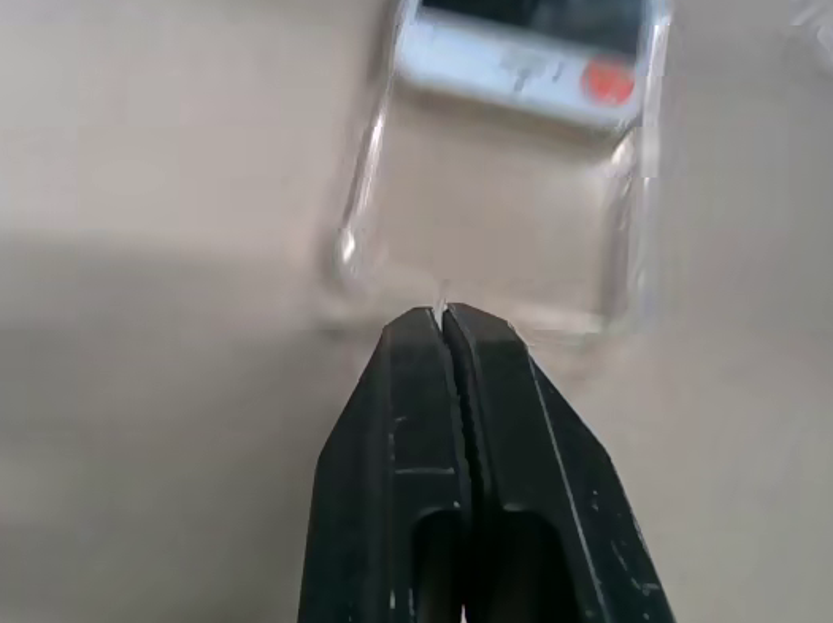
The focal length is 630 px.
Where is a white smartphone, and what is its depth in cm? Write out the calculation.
Pixel: (546, 51)
Edges: (400, 6), (652, 28)
Apparent size = sqrt((652 - 400)^2 + (28 - 6)^2) = 253 px
True size ≈ 5.2 cm
Distance = focal length * true size / apparent size = 630 * 5.2 / 253 = 12.9 cm
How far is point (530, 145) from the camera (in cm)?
12.3
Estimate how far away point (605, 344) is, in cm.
11.4
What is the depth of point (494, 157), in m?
0.122
